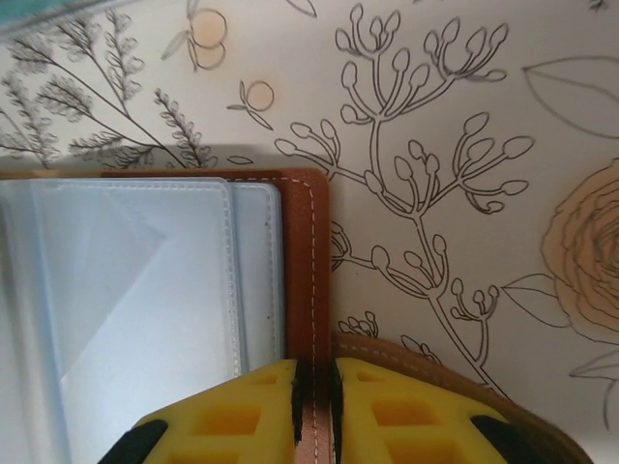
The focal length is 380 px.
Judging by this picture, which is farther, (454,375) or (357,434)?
(454,375)

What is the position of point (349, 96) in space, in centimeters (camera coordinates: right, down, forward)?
(0.8, -3.0, 8.4)

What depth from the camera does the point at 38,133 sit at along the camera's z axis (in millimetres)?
105

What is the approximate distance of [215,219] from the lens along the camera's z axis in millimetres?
88

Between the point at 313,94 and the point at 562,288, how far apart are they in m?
0.07

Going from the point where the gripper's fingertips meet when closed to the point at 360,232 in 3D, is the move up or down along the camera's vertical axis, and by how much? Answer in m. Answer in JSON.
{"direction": "up", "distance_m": 0.035}

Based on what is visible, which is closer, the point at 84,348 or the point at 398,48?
the point at 398,48

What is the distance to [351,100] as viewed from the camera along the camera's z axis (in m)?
0.09

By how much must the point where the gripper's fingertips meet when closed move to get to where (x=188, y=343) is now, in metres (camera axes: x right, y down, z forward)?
(-0.033, -0.007, 0.004)

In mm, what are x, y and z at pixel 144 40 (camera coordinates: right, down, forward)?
(-42, -48, 93)

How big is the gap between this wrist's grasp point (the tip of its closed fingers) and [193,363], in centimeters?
3.3

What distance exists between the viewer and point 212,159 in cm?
9.5

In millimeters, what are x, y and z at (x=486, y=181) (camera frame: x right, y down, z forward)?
(38, -11, 81)

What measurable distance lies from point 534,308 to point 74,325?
11.9 centimetres

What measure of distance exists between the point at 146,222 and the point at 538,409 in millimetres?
104

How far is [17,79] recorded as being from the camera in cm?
10.4

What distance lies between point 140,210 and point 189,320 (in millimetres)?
30

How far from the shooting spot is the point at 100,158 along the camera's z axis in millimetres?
102

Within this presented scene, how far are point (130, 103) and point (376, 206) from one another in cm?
6.9

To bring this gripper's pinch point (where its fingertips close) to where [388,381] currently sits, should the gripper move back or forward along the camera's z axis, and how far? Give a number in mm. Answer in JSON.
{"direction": "back", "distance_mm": 17}

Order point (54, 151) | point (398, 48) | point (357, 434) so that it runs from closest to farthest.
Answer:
point (357, 434)
point (398, 48)
point (54, 151)

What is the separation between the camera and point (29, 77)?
0.337ft

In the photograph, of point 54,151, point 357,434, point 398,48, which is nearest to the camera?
point 357,434

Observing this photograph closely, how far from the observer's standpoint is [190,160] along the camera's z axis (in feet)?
0.32

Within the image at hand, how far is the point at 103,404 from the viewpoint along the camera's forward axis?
0.362 feet
